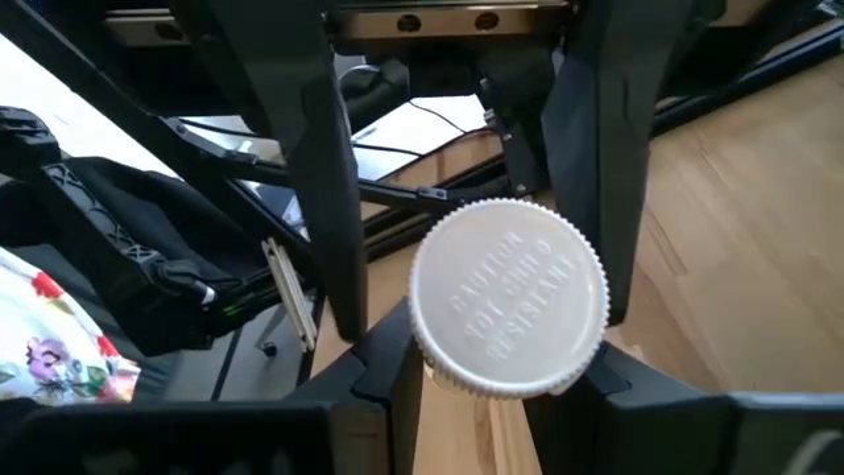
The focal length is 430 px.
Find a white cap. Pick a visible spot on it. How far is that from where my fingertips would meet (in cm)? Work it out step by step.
Where the fingertips would meet: at (471, 310), depth: about 10.9 cm
White cap: at (508, 281), depth: about 6.1 cm
Ahead = object depth - fingertip depth = 6.1 - 10.9 = -4.8 cm
Right of the fingertips: about 0.1 cm
Down from the fingertips: about -1.2 cm
Straight-line distance = sqrt(ahead^2 + right^2 + down^2) = sqrt((-4.8)^2 + 0.1^2 + (-1.2)^2) = 4.9 cm
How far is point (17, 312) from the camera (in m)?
1.64
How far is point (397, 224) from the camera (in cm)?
57.7
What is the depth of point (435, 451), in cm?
36.3
